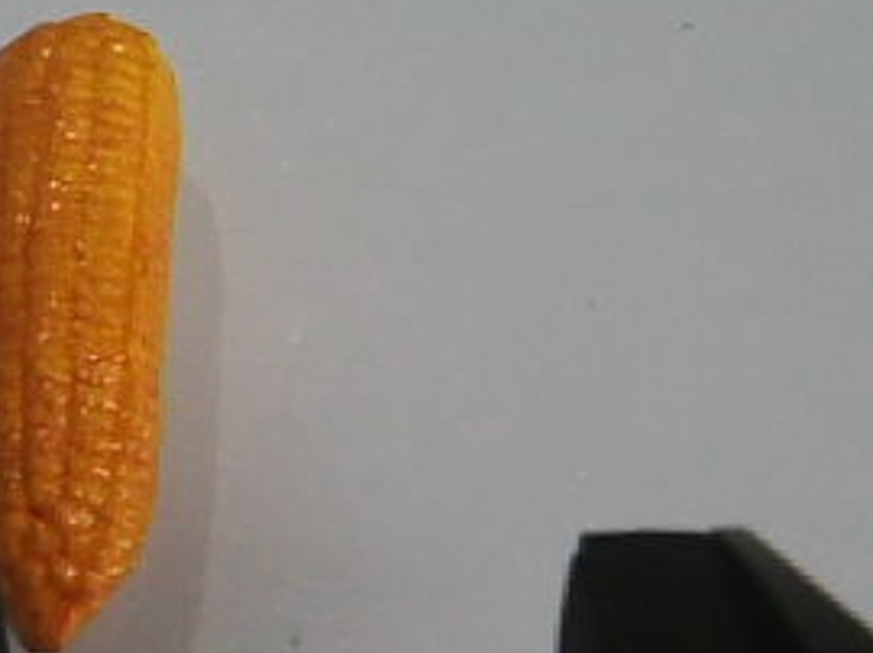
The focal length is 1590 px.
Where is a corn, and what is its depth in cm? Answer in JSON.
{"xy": [79, 137], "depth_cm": 33.5}
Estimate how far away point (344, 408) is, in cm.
35.7
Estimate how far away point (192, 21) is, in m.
0.403
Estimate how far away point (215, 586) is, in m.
0.337
